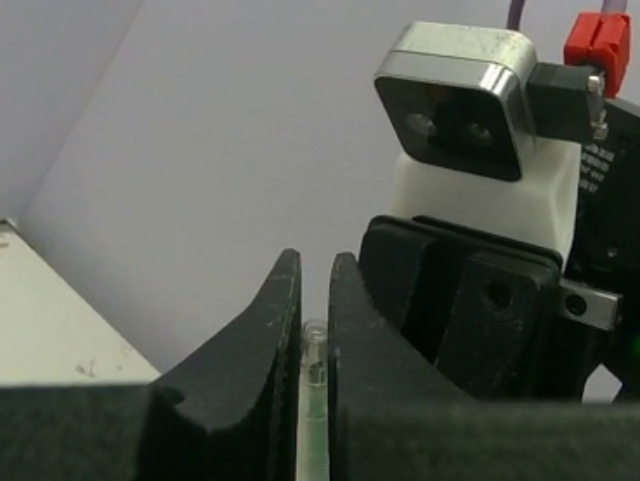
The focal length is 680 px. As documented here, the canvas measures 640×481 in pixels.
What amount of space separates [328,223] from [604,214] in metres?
0.607

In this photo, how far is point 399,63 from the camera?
186 mm

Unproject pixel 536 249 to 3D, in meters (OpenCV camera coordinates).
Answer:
(0.062, 0.002, 0.190)

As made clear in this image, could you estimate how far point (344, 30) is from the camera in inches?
32.09

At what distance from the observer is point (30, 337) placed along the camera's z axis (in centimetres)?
75.7

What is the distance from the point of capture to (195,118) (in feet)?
2.958

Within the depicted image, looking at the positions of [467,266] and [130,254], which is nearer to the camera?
[467,266]

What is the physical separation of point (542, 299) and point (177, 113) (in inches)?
31.39

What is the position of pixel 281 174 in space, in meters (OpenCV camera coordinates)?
(-0.048, -0.084, 0.858)

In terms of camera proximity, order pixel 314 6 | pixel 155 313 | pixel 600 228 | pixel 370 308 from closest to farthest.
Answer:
pixel 370 308 → pixel 600 228 → pixel 314 6 → pixel 155 313

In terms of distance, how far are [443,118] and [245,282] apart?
0.715m

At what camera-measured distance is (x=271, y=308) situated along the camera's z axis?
117 millimetres

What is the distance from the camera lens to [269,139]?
2.828ft

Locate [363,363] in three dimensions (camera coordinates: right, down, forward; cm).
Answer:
(0.6, 1.6, 8.7)

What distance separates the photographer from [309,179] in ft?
2.766

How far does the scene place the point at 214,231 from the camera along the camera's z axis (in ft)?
2.950

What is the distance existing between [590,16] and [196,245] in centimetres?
77.1

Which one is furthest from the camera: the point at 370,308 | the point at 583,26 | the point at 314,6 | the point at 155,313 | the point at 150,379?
the point at 155,313

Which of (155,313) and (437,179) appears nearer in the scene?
(437,179)

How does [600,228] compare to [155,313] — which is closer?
[600,228]

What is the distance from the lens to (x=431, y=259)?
0.194 m

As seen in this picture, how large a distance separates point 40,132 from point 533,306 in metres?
0.889

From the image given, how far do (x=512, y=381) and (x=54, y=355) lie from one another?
67.7 centimetres
